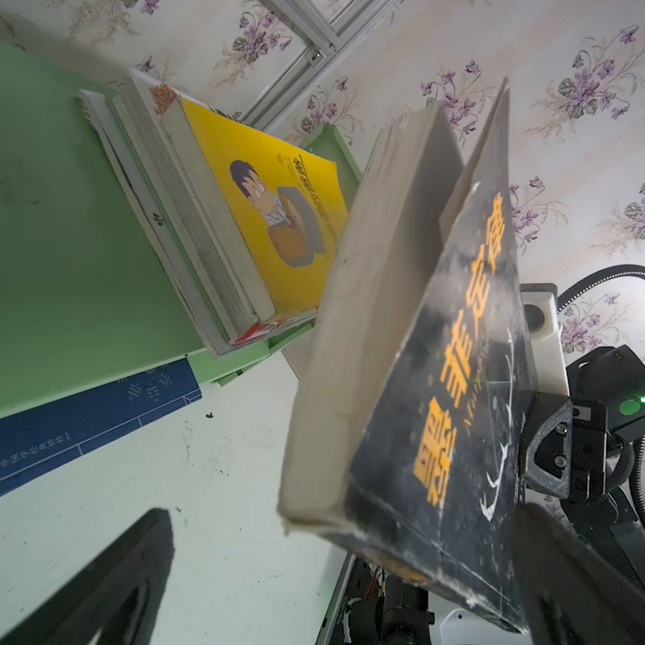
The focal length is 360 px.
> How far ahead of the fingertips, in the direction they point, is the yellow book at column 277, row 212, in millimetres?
220mm ahead.
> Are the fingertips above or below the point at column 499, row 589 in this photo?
The fingertips appear above the point at column 499, row 589 in the photo.
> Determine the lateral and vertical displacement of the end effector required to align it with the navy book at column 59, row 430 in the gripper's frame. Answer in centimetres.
The gripper should go 20.4cm left and 9.5cm down.
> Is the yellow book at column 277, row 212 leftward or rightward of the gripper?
I'd say left.
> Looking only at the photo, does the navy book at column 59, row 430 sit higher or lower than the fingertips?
The navy book at column 59, row 430 is higher in the photo.
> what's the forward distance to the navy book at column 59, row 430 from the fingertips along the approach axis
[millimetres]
134mm ahead.
